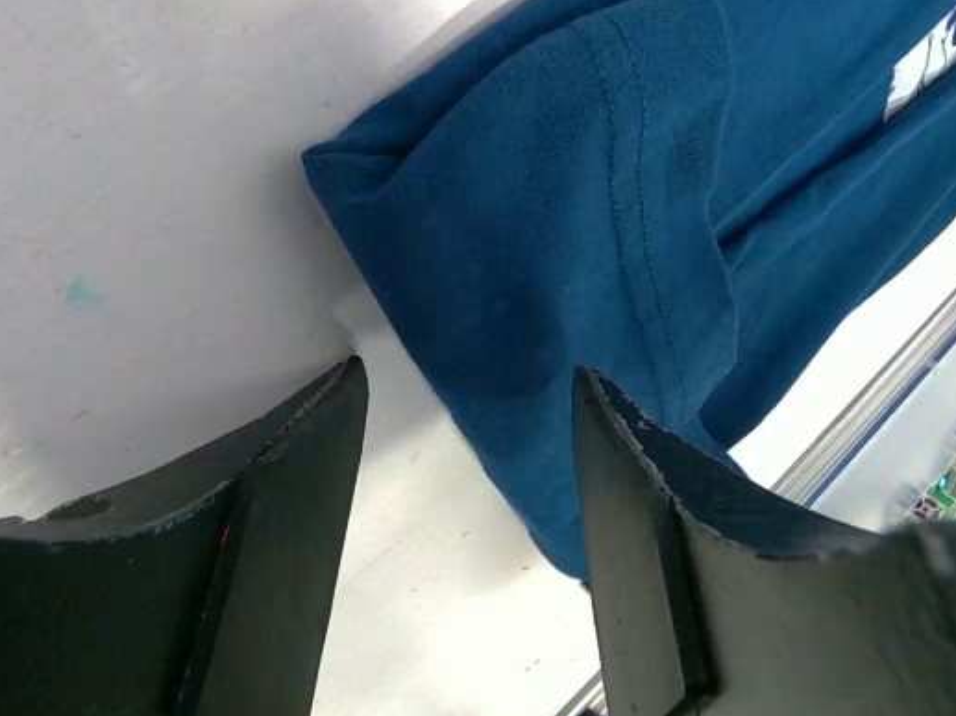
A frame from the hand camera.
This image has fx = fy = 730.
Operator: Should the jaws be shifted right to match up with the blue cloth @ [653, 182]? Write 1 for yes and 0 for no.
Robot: 1
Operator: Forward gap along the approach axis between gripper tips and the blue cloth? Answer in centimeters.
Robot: 3.0 centimetres
